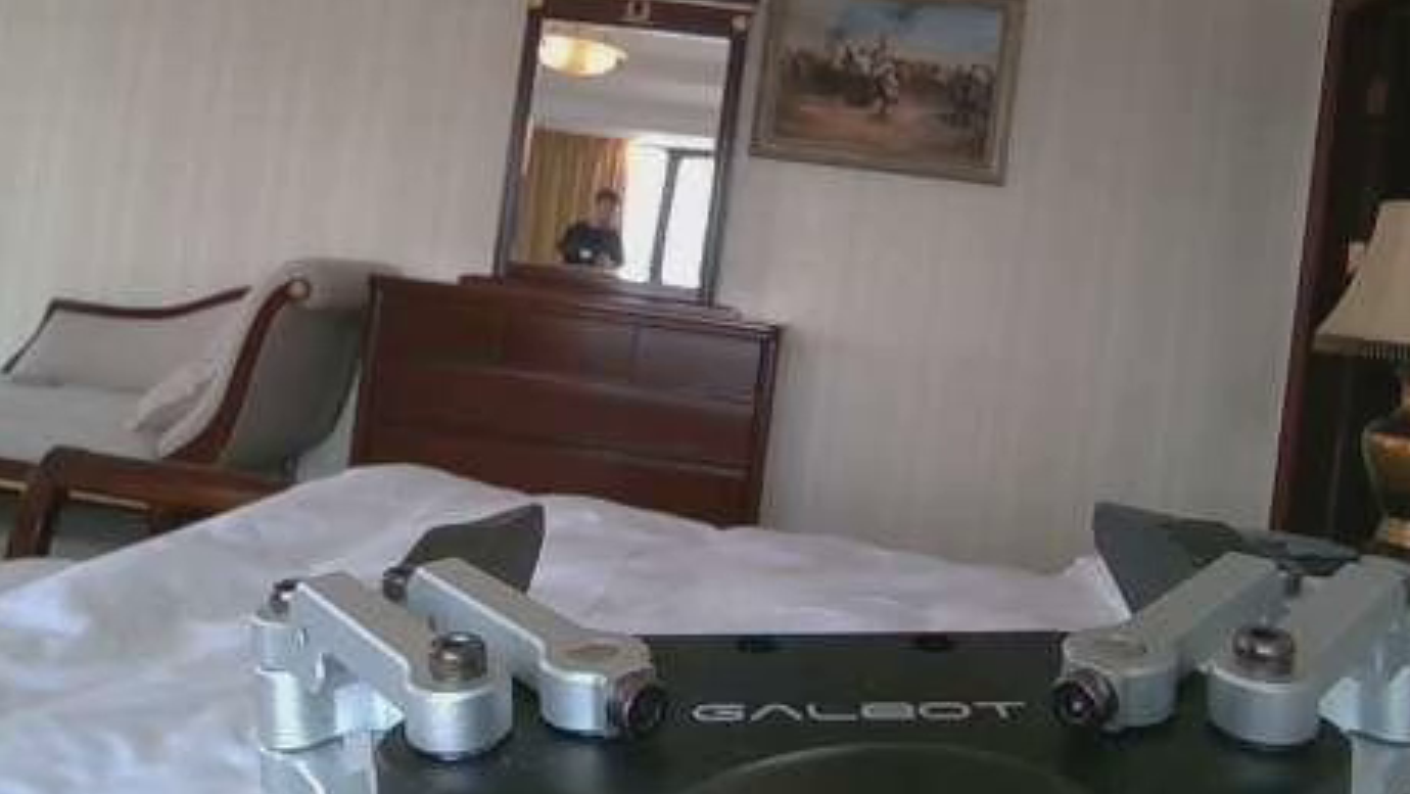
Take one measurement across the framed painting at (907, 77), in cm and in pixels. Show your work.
Actual span ≈ 76.9 cm
Edge pixels: (763, 60), (1013, 90)
Span in the image = √((1013 − 763)² + (90 − 60)²) = 252 px
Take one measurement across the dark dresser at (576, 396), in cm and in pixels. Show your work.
Actual span ≈ 110.3 cm
Edge pixels: (367, 368), (768, 422)
Span in the image = √((768 − 367)² + (422 − 368)²) = 405 px
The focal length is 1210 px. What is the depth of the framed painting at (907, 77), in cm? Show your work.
Depth = focal length × actual span ÷ span in the image = 1210 × 76.9 ÷ 252 = 369.2 cm
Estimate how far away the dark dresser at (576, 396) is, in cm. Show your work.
Depth = focal length × actual span ÷ span in the image = 1210 × 110.3 ÷ 405 = 329.5 cm
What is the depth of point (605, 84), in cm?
372.5
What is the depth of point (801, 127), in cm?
371.9
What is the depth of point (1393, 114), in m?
3.474
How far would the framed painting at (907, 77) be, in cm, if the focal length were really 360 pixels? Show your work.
Depth = focal length × actual span ÷ span in the image = 360 × 76.9 ÷ 252 = 109.9 cm
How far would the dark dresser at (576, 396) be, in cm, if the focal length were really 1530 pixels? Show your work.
Depth = focal length × actual span ÷ span in the image = 1530 × 110.3 ÷ 405 = 416.7 cm
